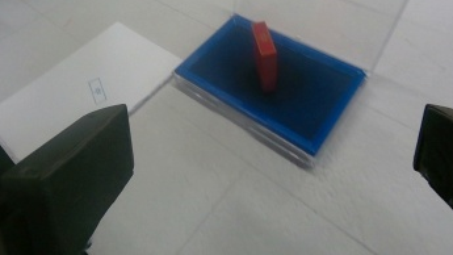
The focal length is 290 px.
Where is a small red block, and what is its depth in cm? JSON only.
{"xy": [264, 55], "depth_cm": 18.3}
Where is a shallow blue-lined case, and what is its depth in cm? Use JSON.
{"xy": [310, 108], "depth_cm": 20.6}
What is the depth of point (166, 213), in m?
0.186
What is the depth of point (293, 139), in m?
0.193
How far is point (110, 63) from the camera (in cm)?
26.9
